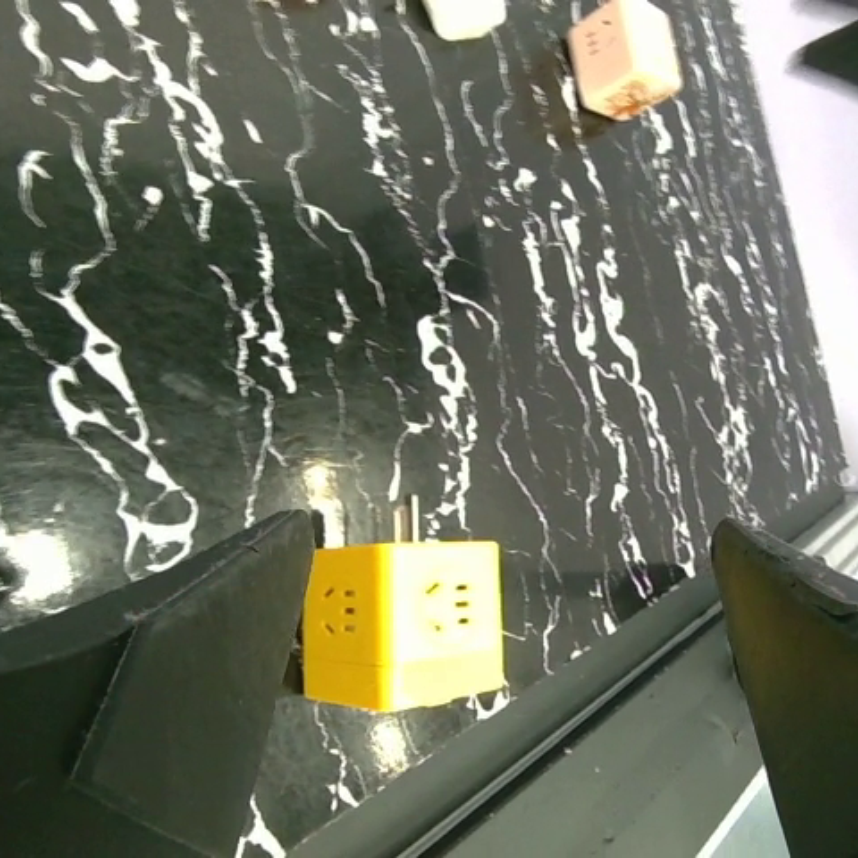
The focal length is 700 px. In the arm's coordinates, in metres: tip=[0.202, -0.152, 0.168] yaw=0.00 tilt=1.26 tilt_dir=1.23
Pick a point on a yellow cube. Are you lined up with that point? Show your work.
Yellow cube: at (401, 615)
Going straight down, the gripper lands at: (202, 559)
Offset right in the picture: about 0.049 m
Offset up in the picture: about -0.020 m
Picture right, in the arm's axes = (cos(yaw), sin(yaw)) = (cos(0.00), sin(0.00)) = (1.000, 0.000)
Picture up, in the arm's axes = (-sin(yaw), cos(yaw)) = (0.000, 1.000)
Move = offset right * picture right + offset up * picture up = 0.049 * (1.000, 0.000) + (-0.020) * (0.000, 1.000) = (0.049, -0.020) m
Goal = tip + move = (0.202, -0.152) + (0.049, -0.020) = (0.251, -0.172) m
Distance to move = sqrt(0.049^2 + (-0.020)^2) = 0.053 m
Lined up (within 0.02 m)? 0.053 >= 0.02, so no
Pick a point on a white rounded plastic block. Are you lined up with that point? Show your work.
White rounded plastic block: at (622, 49)
Going straight down, the gripper lands at: (202, 559)
Offset right in the picture: about 0.220 m
Offset up in the picture: about 0.352 m
Picture right, in the arm's axes = (cos(yaw), sin(yaw)) = (cos(0.00), sin(0.00)) = (1.000, 0.000)
Picture up, in the arm's axes = (-sin(yaw), cos(yaw)) = (0.000, 1.000)
Move = offset right * picture right + offset up * picture up = 0.220 * (1.000, 0.000) + 0.352 * (0.000, 1.000) = (0.220, 0.352) m
Goal = tip + move = (0.202, -0.152) + (0.220, 0.352) = (0.422, 0.200) m
Distance to move = sqrt(0.220^2 + 0.352^2) = 0.415 m
Lined up (within 0.02 m)? 0.415 >= 0.02, so no
